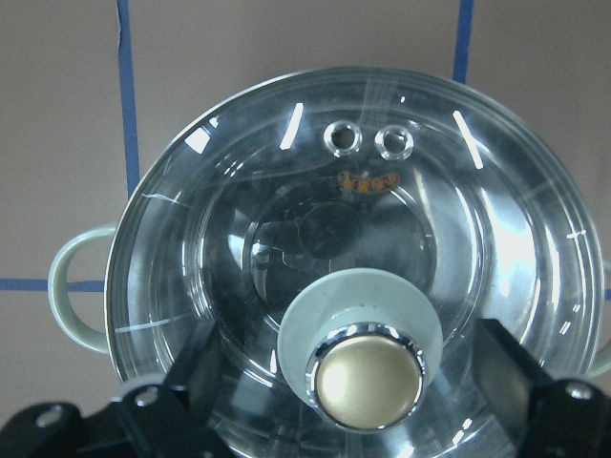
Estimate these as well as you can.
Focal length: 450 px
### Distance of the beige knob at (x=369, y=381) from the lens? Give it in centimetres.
approximately 15.5 centimetres

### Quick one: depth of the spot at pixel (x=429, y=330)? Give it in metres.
approximately 0.171 metres

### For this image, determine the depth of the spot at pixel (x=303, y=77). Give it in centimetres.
approximately 18.7 centimetres

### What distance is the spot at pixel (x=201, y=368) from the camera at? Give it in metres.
approximately 0.125 metres

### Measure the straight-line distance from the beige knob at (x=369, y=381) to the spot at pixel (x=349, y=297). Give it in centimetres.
approximately 3.0 centimetres

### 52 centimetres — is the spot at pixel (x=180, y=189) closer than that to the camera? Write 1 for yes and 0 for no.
1

